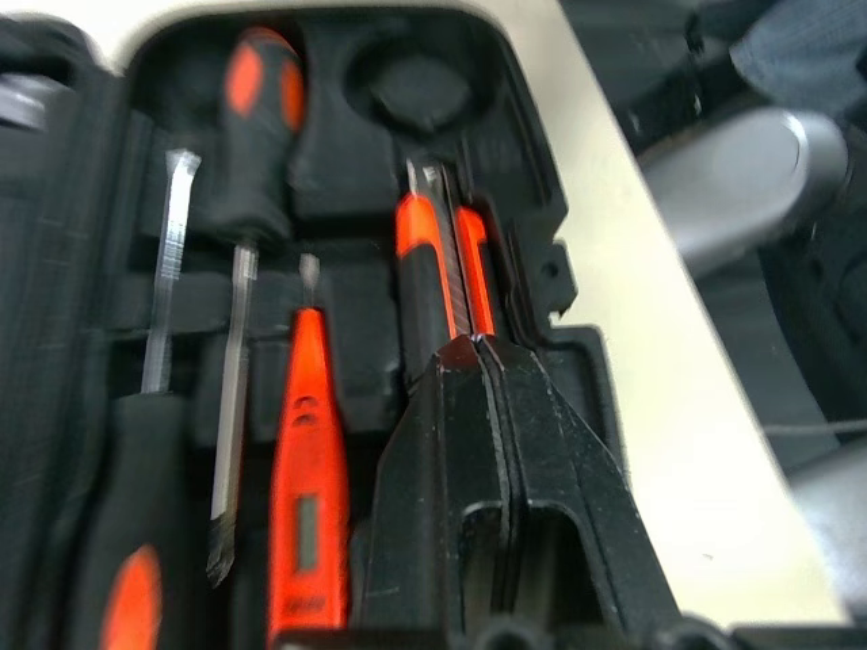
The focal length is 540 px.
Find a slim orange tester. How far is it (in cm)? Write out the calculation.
Location: (305, 448)
Opposite edges: (273, 475), (348, 476)
Span in the image = √((348 - 273)² + (476 - 475)²) = 75 px
True span ≈ 1.8 cm
Depth = focal length × true span / span in the image = 540 × 1.8 / 75 = 13.0 cm
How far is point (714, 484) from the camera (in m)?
0.15
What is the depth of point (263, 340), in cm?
14.8
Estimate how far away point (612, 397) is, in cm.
13.6
